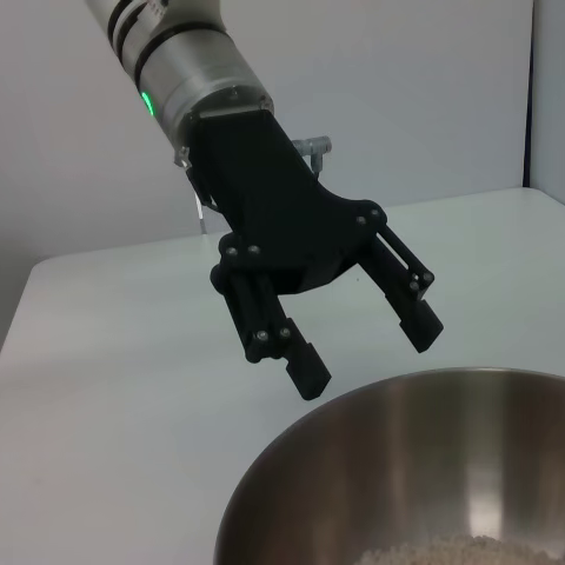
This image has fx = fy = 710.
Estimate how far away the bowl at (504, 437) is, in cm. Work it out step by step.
Physical size ≈ 8.8 cm
Edge pixels: (470, 369), (470, 534)
Size in pixels = 534 - 369 = 165 px
Depth = focal length * physical size / size in pixels = 710 * 8.8 / 165 = 37.9 cm
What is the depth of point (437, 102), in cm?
83.0
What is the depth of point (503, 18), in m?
0.806
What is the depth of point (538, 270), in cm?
69.0
